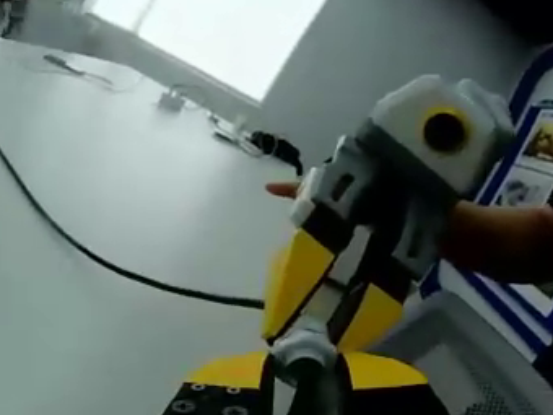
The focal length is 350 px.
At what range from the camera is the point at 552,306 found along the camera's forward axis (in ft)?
3.446

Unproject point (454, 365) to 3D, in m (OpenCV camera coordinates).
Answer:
(0.146, 0.134, 0.239)

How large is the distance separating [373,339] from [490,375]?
15.6cm

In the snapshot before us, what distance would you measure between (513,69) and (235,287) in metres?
2.775

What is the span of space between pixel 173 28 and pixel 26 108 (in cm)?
201.8

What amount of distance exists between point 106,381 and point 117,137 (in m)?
0.585

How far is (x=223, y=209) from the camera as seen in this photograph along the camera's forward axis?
0.641 m

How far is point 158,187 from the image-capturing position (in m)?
0.558

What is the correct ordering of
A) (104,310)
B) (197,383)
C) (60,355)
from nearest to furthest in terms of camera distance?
(197,383)
(60,355)
(104,310)

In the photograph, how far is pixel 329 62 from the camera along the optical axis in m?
2.184

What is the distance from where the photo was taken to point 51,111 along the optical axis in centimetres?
57.0

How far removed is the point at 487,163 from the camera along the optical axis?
175 mm

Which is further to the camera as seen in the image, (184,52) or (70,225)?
(184,52)

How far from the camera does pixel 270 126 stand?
2.317 meters

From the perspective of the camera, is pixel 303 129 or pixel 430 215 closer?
pixel 430 215

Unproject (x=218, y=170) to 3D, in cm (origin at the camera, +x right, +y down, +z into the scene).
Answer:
(-15.0, -9.6, 88.1)

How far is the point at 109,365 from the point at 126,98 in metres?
1.035

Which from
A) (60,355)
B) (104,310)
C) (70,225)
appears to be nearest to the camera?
(60,355)

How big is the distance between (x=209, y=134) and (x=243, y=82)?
117.4cm

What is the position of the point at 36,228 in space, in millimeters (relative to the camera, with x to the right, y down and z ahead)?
(-244, 23, 288)

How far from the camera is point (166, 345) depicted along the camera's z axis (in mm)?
268

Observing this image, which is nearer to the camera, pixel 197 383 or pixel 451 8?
pixel 197 383

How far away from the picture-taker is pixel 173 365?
25.1 cm
